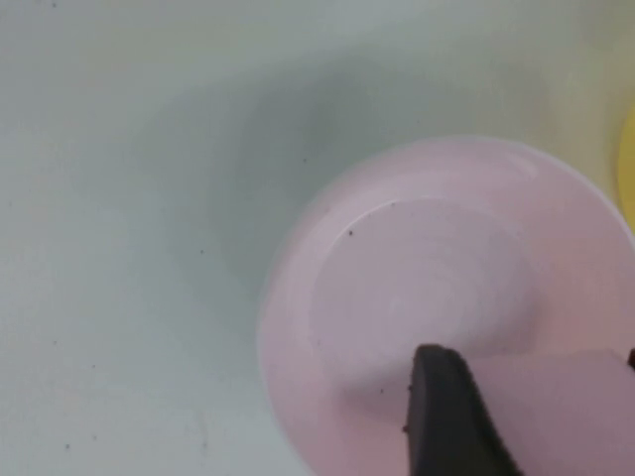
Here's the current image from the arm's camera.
How much distance separates the camera from the pink bowl at pixel (299, 327)? Reply in plain English.

The camera sees the pink bowl at pixel (299, 327) at a depth of 21.7 centimetres.

